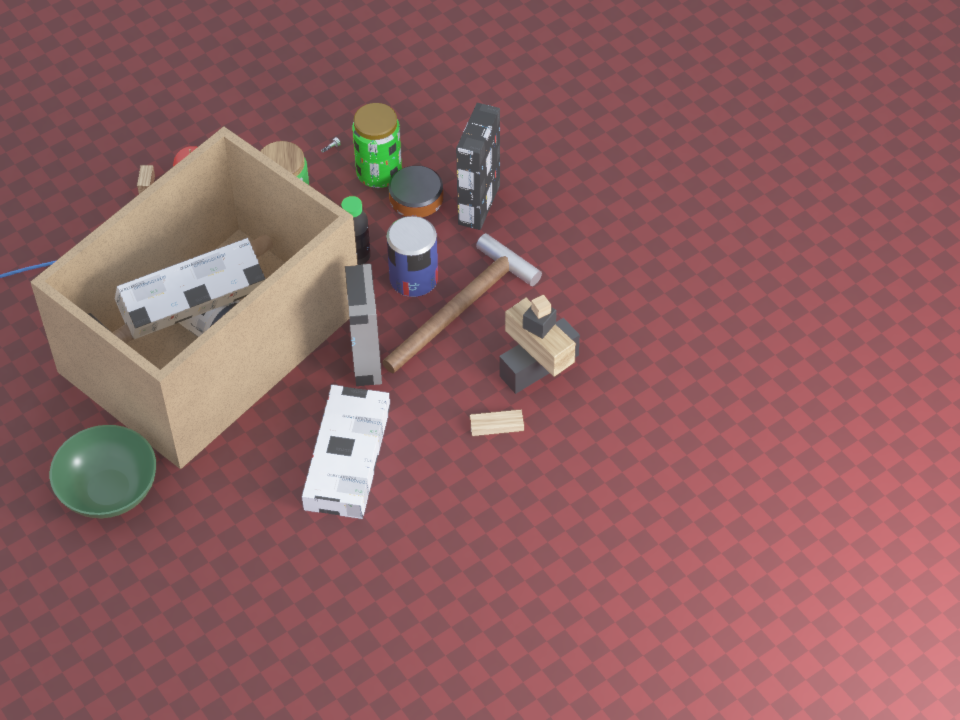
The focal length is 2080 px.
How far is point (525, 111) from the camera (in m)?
3.374
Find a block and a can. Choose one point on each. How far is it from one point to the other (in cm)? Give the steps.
Block: pixel (540, 323), depth: about 295.9 cm
Can: pixel (412, 256), depth: about 307.3 cm
Gap across the image: about 21.1 cm
Depth gap = 307.3 - 295.9 = 11.4 cm
Total distance = sqrt(gap across the image^2 + depth gap^2) = sqrt(21.1^2 + 11.4^2) = 24.0 cm
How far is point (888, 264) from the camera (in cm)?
318.7
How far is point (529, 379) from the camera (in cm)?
305.0
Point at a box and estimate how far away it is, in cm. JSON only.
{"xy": [363, 324], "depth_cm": 294.1}
